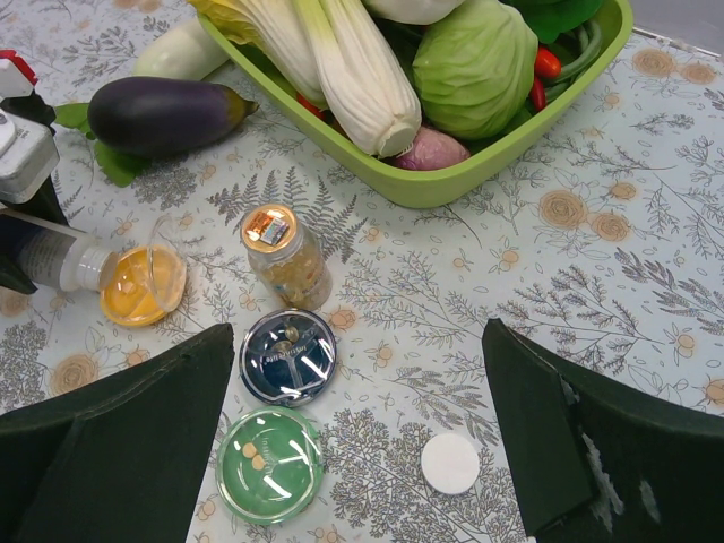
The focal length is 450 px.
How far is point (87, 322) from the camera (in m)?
0.383
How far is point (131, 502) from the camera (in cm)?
8.4
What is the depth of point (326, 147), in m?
0.391
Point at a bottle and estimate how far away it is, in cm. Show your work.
Pixel: (61, 257)
Edges: (44, 284), (62, 225)
Apparent size = sqrt((62 - 44)^2 + (284 - 225)^2) = 62 px
Physical size ≈ 4.7 cm
Depth = focal length * physical size / apparent size = 450 * 4.7 / 62 = 34.1 cm
